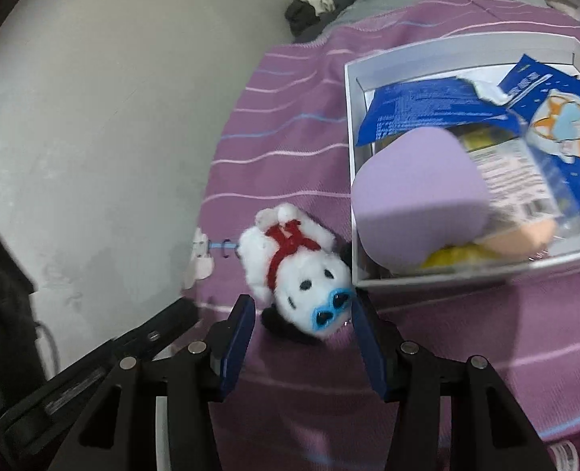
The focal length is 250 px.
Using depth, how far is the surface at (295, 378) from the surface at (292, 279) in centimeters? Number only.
5.7
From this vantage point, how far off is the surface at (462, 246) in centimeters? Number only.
8.1
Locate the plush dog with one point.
(297, 276)
